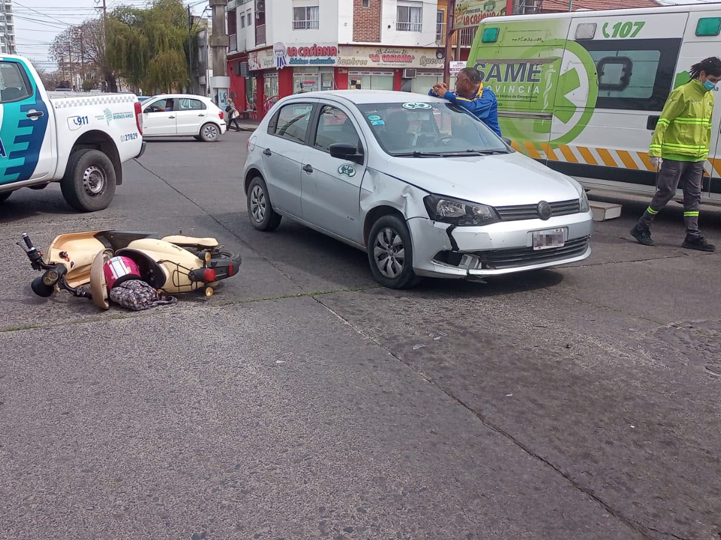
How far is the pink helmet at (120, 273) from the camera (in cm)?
578.9
